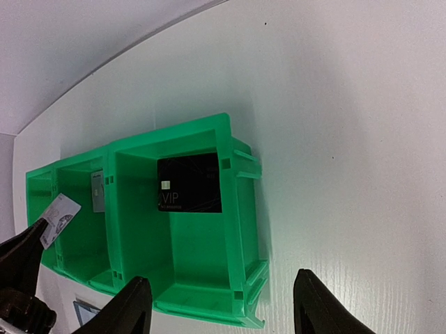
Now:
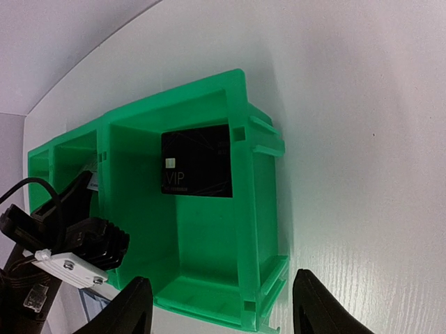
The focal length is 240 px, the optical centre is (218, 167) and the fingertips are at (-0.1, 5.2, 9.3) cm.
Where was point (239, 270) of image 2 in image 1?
[228, 267]
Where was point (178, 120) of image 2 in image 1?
[173, 149]
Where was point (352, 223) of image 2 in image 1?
[319, 230]
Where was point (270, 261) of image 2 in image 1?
[252, 264]
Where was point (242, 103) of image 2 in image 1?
[227, 140]
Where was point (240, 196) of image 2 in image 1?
[227, 212]
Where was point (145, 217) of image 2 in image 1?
[145, 231]
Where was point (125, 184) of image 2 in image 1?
[129, 203]
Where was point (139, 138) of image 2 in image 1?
[139, 163]
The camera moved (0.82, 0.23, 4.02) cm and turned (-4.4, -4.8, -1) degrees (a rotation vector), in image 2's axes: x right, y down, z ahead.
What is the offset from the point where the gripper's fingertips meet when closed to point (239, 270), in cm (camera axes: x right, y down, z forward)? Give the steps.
Match in image 1: (228, 267)
Lens distortion: small
With the camera's turn undone = (228, 267) rotated by (4.4, 4.8, 1) degrees = (246, 247)
Disparity in y = 247 - 270 = -23 px
Pixels from centre = 247 - 167 = 80 px
Depth = (focal length × move down - pixels from centre × move ahead) / disparity = (240 × 0.23 - 80 × 4.02) / (-23) = (55.2 - 321.6) / (-23) = -266.4 / (-23) = 11.6 cm
Right of the camera ≈ 1.1 cm
Down from the camera ≈ 5.3 cm
From the fingertips = (right, down, depth) - fingertips = (1.1, 5.3, 11.6) - (-0.1, 5.2, 9.3) = (1.2, 0.1, 2.3) cm
Would the fingertips close on that exact spot? no
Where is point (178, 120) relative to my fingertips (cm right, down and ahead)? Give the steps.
Match in image 1: (173, 149)
Lens distortion: small
With the camera's turn undone = (173, 149) rotated by (4.4, 4.8, 1) degrees = (194, 130)
Disparity in x = 194 - 178 = 16 px
Pixels from centre = 194 - 218 = -24 px
Depth = (focal length × move right - pixels from centre × move ahead) / disparity = (240 × 0.82 - (-24) × 4.02) / 16 = (196.8 - (-96.48)) / 16 = 293.28 / 16 = 18.3 cm
Right of the camera = (x - centre x) × depth / focal length = (178 - 218) × 18.3 / 240 = -3.0 cm
Down from the camera = (y - centre y) × depth / focal length = (120 - 167) × 18.3 / 240 = -3.6 cm
From the fingertips = (right, down, depth) - fingertips = (-3.0, -3.6, 18.3) - (-0.1, 5.2, 9.3) = (-2.9, -8.8, 9.0) cm
Would the fingertips close on that exact spot? no
